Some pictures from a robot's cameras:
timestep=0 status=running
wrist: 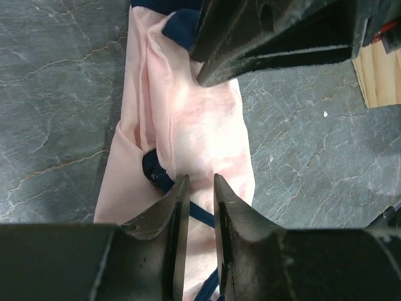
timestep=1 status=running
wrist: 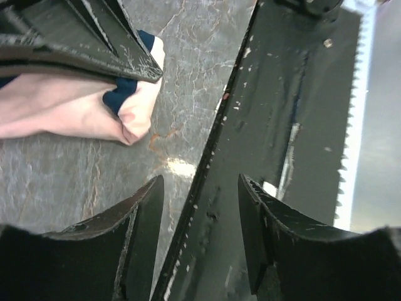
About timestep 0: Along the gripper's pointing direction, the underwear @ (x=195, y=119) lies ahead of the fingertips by 1.2 inches.
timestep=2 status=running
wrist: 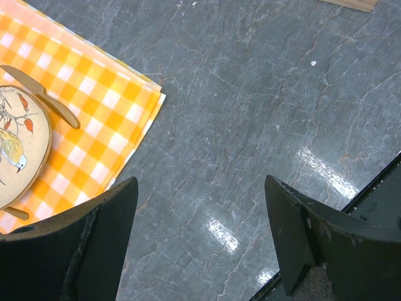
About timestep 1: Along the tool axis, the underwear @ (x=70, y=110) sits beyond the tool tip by 1.9 inches.
